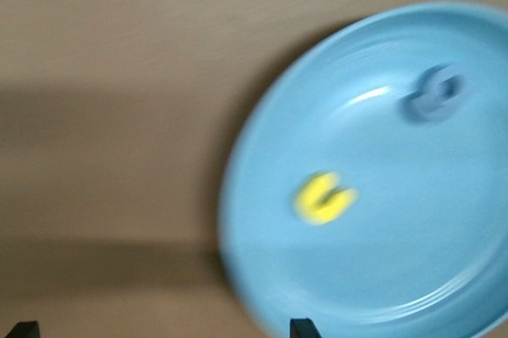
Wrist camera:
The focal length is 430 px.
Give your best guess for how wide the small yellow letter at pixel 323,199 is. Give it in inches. 1 inch
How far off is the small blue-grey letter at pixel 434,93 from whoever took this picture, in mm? 218 millimetres
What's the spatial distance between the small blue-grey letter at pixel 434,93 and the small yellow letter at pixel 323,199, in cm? 8 centimetres
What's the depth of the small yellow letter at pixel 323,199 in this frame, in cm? 23 centimetres
